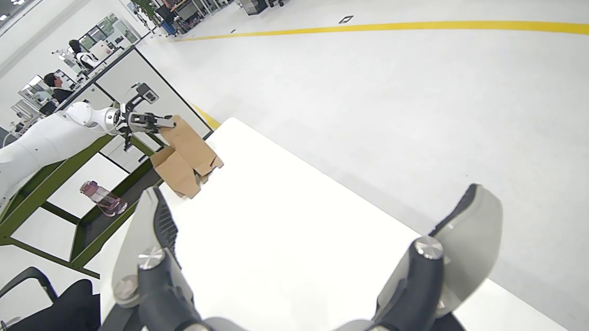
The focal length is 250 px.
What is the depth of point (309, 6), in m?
2.862
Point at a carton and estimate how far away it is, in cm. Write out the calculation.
Location: (186, 162)
Edge pixels: (162, 178), (202, 138)
Size in the image = √((202 − 162)² + (178 − 138)²) = 57 px
True size ≈ 14.7 cm
Depth = focal length × true size ÷ size in the image = 250 × 14.7 ÷ 57 = 64.5 cm
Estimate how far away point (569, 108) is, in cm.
92.9
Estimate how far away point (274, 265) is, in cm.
42.4
